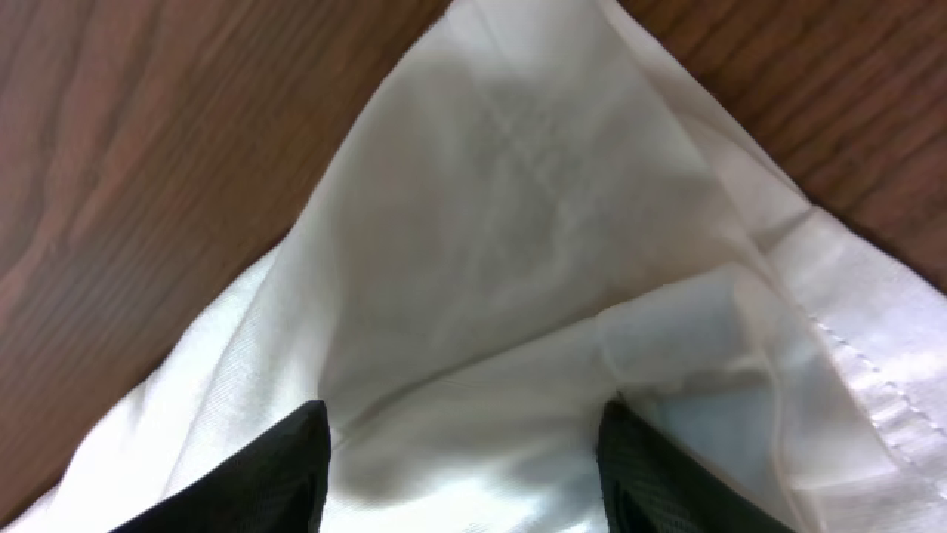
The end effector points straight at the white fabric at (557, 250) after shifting 18 millimeters right and 32 millimeters up.
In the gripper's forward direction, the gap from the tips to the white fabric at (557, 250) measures 20 millimeters.
